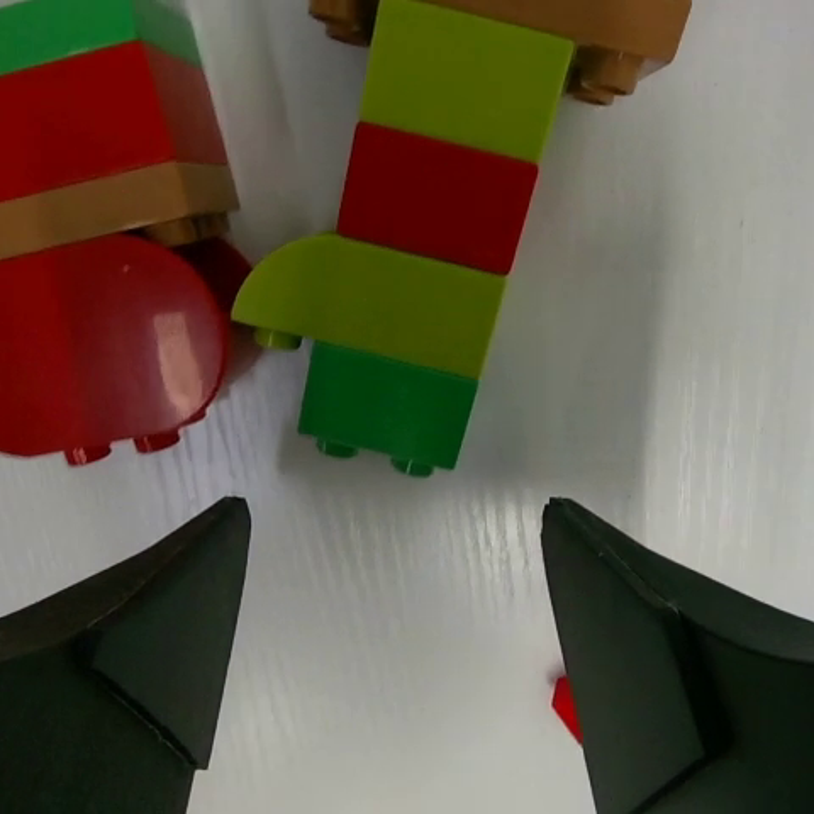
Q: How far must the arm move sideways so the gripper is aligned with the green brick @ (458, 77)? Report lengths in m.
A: right by 0.012 m
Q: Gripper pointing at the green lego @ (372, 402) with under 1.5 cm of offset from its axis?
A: nope
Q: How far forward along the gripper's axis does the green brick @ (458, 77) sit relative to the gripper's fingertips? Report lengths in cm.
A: 3.0 cm
